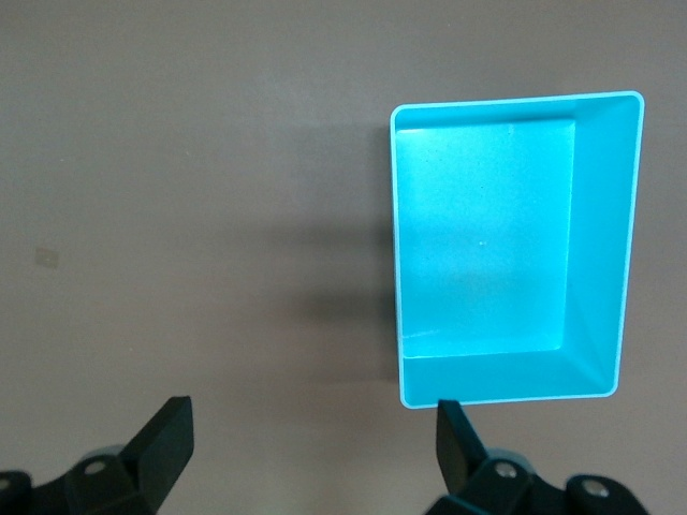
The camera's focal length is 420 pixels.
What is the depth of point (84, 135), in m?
0.49
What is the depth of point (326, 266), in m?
0.53
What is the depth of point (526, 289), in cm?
53.3
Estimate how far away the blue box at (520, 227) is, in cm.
44.7
